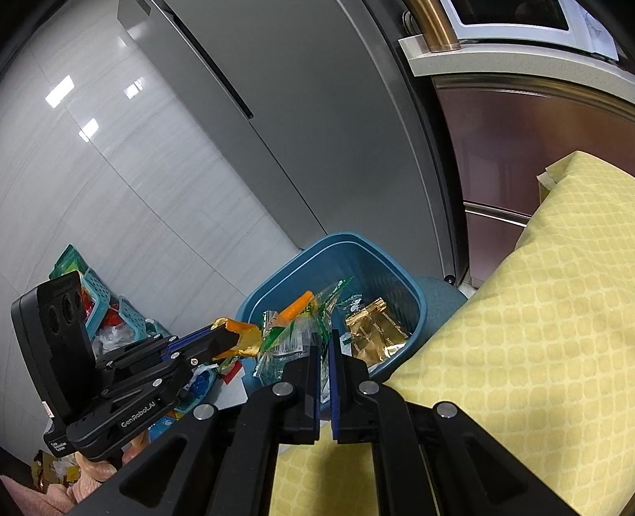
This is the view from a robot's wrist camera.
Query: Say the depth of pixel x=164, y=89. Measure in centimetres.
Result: 80.1 centimetres
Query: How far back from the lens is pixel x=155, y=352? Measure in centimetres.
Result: 15.7 centimetres
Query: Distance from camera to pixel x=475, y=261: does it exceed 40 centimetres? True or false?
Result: true
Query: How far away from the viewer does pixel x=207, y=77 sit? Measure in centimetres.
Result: 61.9 centimetres
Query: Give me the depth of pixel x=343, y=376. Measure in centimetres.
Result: 7.9 centimetres
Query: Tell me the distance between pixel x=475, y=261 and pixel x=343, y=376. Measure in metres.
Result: 0.754 metres
